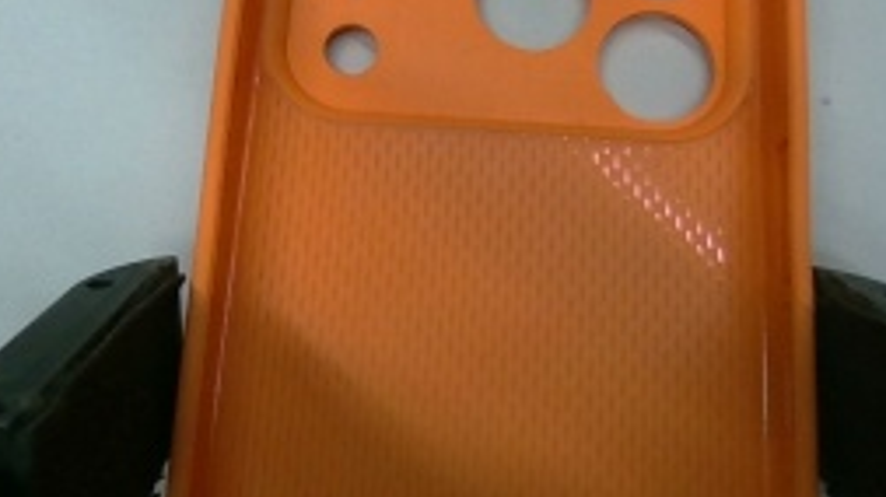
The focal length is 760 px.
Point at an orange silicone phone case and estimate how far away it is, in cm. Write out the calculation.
Position in the image: (488, 481)
Opposite edges: (197, 245), (807, 245)
Span in pixels = 807 − 197 = 610 px
Physical span ≈ 6.9 cm
Distance from the camera = focal length × physical span / span in pixels = 760 × 6.9 / 610 = 8.6 cm
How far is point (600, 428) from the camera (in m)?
0.087
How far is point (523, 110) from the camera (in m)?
0.094
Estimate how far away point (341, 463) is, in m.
0.087
